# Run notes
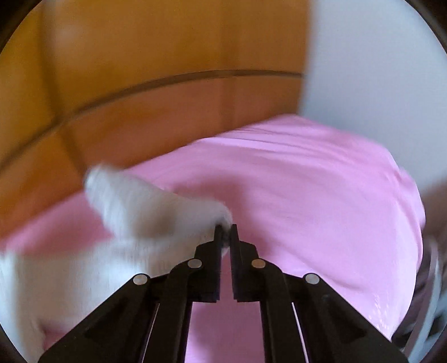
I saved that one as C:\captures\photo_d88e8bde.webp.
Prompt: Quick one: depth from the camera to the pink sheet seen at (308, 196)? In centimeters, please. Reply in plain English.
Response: The z-distance from the camera to the pink sheet seen at (308, 196) is 27.2cm.

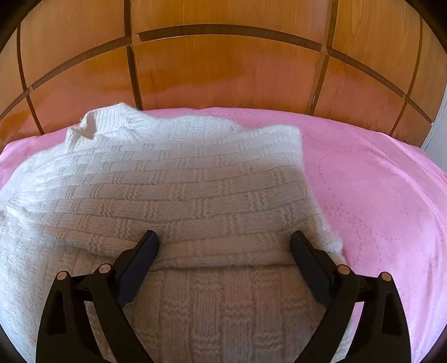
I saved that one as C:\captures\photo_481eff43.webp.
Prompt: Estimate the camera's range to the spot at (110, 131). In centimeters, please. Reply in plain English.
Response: The distance between the lens and the spot at (110, 131) is 21.6cm.

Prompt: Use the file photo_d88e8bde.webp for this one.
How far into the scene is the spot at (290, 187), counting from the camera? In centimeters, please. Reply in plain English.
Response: The spot at (290, 187) lies at roughly 29.3cm from the camera.

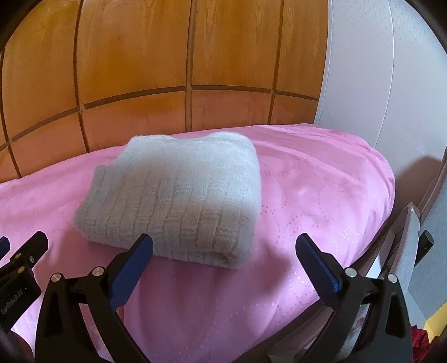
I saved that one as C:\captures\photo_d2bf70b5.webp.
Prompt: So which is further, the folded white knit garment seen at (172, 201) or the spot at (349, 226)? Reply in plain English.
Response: From the camera's viewpoint, the farther of the folded white knit garment seen at (172, 201) and the spot at (349, 226) is the spot at (349, 226).

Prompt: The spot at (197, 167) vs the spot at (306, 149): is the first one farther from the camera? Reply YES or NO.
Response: NO

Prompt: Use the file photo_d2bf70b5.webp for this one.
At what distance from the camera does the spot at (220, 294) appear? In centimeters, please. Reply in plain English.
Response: The spot at (220, 294) lies at roughly 16.5cm from the camera.

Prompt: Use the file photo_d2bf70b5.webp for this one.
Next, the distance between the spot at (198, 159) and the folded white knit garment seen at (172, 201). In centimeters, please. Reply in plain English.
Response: The vector from the spot at (198, 159) to the folded white knit garment seen at (172, 201) has a length of 9.2cm.

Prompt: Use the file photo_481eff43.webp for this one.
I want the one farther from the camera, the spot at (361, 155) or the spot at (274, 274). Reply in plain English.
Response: Between the spot at (274, 274) and the spot at (361, 155), the one that lies farther from the camera is the spot at (361, 155).

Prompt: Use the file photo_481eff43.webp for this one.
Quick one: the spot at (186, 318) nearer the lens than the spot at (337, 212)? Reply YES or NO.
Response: YES

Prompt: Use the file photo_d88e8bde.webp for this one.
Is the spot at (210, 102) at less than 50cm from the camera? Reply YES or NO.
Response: YES

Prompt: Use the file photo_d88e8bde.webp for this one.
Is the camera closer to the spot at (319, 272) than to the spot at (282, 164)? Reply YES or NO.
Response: YES

